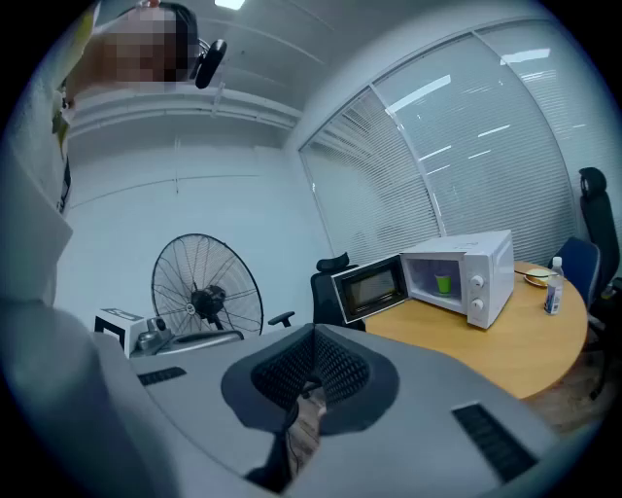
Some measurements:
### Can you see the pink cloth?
no

### Where in the image can you see the cup?
(444, 285)

### Compute the depth of pixel (287, 294) in camera coordinates. Reply in plain English.
Pixel (287, 294) appears at a camera distance of 146.5 centimetres.

